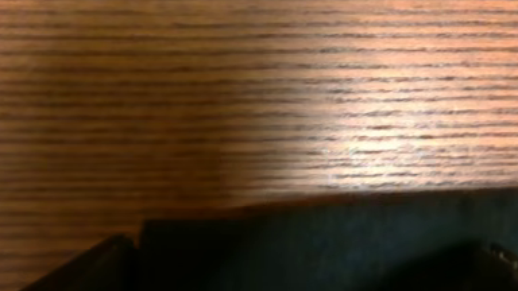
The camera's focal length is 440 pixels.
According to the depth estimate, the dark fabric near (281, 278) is 10.2cm from the camera.
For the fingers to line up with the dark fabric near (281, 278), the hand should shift 0.5cm to the left.
